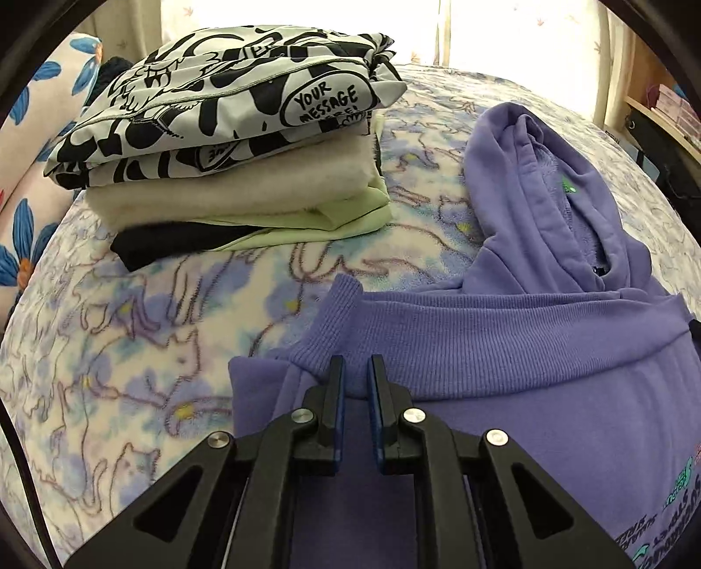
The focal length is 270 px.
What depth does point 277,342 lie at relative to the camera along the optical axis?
156mm

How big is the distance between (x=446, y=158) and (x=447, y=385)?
254 millimetres

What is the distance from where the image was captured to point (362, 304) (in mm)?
138

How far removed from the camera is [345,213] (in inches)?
7.66

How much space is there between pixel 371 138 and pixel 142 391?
239 mm

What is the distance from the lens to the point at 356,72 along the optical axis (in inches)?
4.21

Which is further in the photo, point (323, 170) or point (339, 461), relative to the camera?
point (323, 170)

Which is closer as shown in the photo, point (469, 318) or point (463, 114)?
point (469, 318)

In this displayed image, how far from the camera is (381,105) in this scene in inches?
4.78

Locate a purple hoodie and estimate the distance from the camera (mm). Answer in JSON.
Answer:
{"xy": [504, 350], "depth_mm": 116}

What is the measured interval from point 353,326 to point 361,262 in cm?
6.7

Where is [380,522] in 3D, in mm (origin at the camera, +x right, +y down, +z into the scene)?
(13, 93, 82)

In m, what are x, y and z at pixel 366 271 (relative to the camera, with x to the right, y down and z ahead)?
(0.012, -0.017, 0.182)

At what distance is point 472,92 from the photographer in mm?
472

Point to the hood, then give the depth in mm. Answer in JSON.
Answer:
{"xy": [539, 197], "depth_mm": 184}

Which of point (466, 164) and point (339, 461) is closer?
point (339, 461)

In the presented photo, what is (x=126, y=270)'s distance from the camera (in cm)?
19.6

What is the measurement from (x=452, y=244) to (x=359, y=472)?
16.8 centimetres

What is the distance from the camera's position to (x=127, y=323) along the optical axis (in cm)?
16.3

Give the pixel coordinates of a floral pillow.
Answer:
[26,175]
